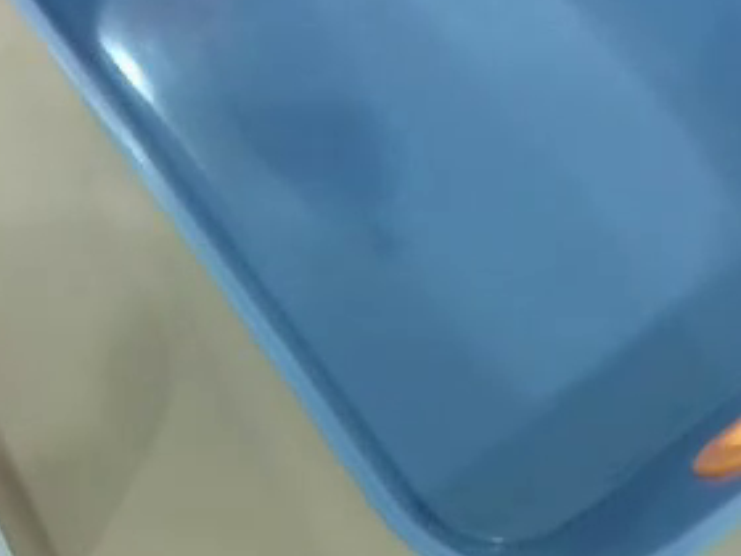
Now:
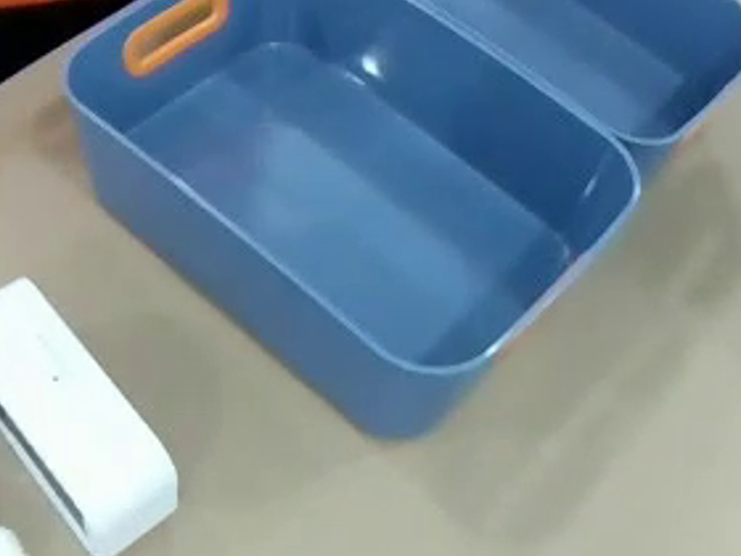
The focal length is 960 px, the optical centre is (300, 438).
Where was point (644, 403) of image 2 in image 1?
out of view
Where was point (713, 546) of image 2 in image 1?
out of view
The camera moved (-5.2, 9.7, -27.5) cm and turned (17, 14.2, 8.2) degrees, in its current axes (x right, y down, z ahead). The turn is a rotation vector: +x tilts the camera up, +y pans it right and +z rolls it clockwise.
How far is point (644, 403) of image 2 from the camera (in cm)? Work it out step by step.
Match in image 1: out of view, so can't triangulate
Depth ≈ 53.7 cm
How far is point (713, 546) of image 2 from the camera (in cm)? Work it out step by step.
Match in image 1: out of view, so can't triangulate
Depth ≈ 50.6 cm
